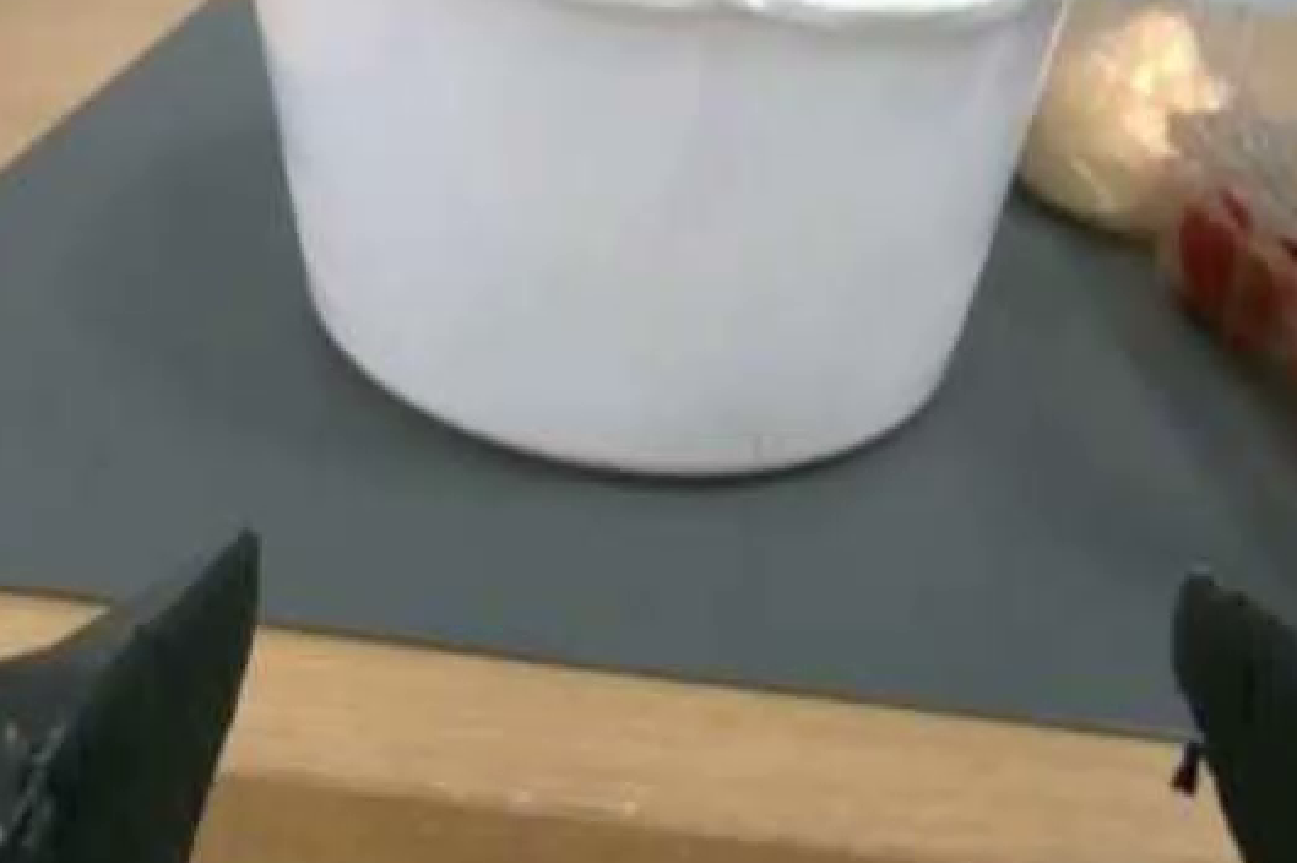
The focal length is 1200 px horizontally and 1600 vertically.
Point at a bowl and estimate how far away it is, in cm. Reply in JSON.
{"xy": [648, 138], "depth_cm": 23.9}
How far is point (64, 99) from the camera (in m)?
0.433
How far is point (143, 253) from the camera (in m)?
0.350
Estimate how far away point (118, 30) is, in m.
0.500
